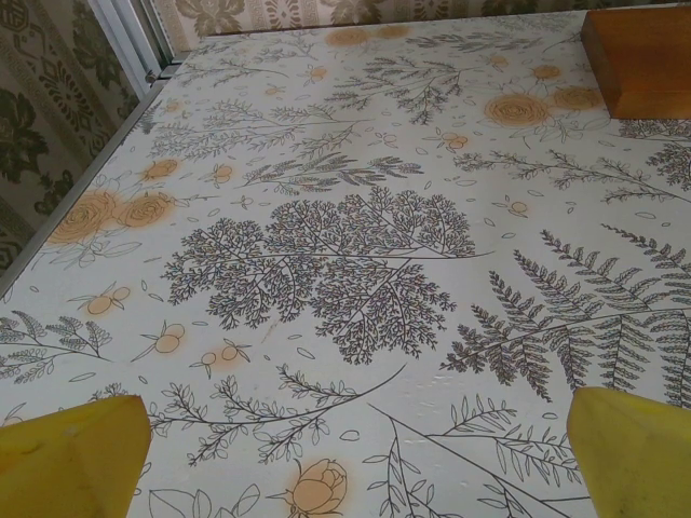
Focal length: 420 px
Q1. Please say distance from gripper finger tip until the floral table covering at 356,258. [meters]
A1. 0.119 meters.

